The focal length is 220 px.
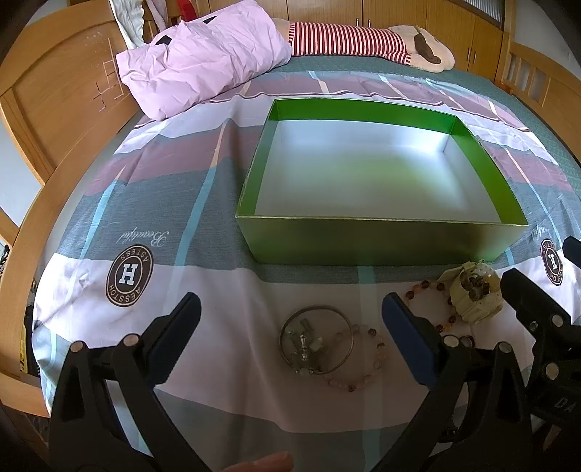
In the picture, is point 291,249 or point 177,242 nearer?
point 291,249

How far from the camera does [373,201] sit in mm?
239

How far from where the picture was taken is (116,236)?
0.244m

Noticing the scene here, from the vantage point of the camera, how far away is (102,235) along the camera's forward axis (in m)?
0.249

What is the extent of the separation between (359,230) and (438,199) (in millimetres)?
165

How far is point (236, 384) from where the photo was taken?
0.475 ft

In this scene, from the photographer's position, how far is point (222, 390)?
0.463ft

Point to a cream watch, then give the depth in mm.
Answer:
(474, 296), 136 mm

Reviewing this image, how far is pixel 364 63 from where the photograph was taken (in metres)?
0.628

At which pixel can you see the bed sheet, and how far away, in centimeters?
[203,203], 26.0 centimeters

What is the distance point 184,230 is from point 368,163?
247 millimetres

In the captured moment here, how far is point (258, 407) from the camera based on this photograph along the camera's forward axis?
13.3 centimetres

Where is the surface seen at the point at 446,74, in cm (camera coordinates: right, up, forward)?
(71.6, 71.8, 63.4)

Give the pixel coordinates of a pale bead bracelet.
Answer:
(358,367)

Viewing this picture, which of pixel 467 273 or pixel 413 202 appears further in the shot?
pixel 413 202

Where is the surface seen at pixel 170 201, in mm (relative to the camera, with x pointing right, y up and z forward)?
(-162, 40, 271)

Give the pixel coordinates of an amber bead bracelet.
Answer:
[430,307]

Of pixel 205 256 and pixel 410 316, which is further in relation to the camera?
pixel 205 256

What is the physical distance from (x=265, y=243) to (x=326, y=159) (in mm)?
167

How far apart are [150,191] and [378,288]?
32.9 centimetres

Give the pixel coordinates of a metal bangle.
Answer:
[316,340]

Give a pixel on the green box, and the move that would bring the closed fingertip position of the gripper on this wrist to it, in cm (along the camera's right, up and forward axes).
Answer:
(381, 240), offset (6.9, 2.8, 2.7)

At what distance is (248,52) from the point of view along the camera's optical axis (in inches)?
18.61
